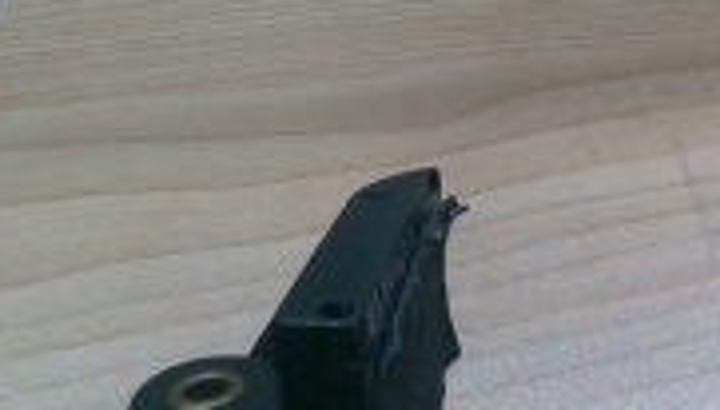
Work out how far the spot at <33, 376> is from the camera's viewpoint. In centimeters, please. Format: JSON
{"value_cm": 16.7}
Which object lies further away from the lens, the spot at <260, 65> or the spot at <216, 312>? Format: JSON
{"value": "spot at <260, 65>"}
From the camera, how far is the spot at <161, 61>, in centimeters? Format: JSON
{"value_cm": 20.6}
